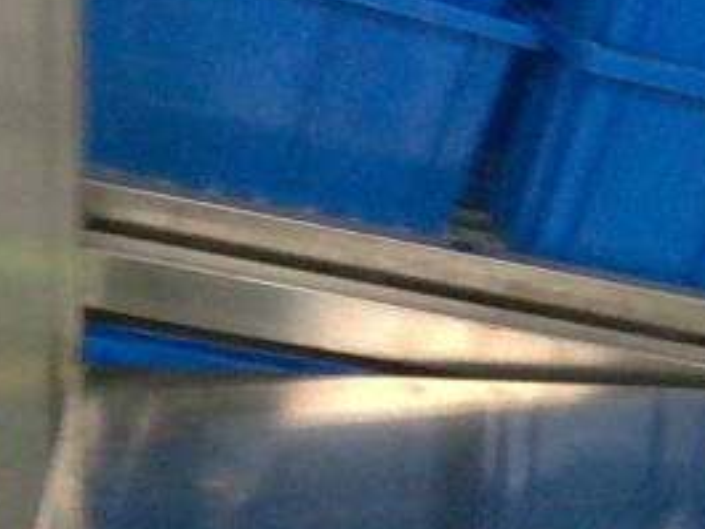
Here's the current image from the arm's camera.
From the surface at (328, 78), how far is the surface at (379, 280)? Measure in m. 0.147 meters
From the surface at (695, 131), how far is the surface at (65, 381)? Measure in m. 0.456 meters
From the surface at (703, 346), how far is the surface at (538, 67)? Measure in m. 0.235 meters
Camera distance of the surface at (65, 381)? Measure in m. 0.670 meters
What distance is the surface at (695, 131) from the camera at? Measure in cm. 75.1 centimeters
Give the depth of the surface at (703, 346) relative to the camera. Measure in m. 0.779 meters
